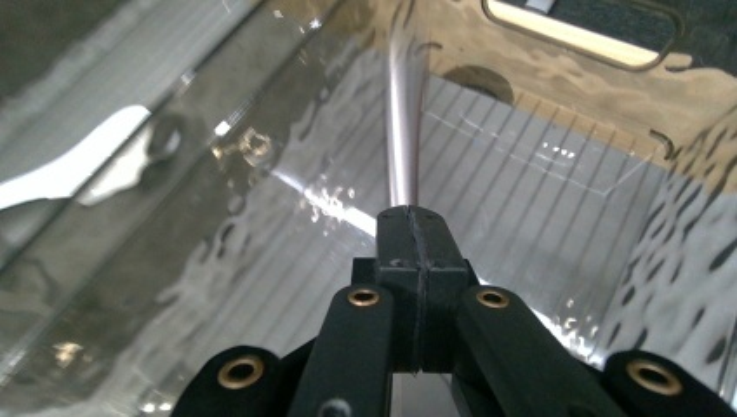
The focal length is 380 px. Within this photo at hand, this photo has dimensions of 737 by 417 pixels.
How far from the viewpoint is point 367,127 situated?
204 mm

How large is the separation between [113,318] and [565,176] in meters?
0.229

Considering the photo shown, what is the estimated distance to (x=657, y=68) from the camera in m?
0.165

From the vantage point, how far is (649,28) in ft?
0.508

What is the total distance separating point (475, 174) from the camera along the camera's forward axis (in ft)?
0.626

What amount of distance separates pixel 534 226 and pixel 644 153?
7.0cm

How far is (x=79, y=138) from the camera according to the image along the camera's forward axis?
22.2 centimetres

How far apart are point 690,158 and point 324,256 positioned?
6.80 inches

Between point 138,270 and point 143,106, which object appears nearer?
point 138,270

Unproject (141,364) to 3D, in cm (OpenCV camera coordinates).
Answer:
(-10.3, 7.1, 17.1)

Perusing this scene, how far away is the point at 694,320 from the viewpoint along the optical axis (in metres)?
0.109

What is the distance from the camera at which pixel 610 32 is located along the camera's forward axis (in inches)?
6.42

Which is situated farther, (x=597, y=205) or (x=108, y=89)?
(x=108, y=89)

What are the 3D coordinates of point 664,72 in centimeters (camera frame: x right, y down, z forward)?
(13.0, -6.0, 16.4)

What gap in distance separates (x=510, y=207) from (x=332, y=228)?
0.284 feet

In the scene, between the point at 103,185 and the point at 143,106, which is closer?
the point at 103,185

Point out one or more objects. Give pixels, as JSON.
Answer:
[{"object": "thin metal utensil", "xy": [400, 131]}]

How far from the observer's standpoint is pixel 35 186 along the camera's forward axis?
0.630 ft
